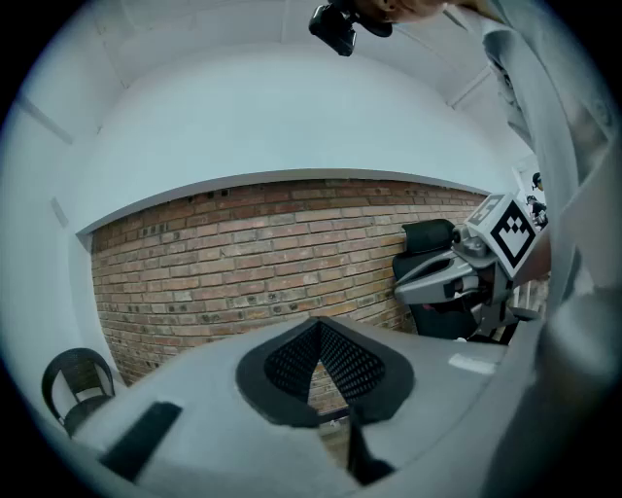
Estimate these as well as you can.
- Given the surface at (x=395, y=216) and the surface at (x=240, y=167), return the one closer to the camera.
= surface at (x=240, y=167)
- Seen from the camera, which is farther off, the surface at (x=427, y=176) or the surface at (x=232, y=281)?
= surface at (x=427, y=176)
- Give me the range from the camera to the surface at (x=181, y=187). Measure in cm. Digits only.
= 46.2
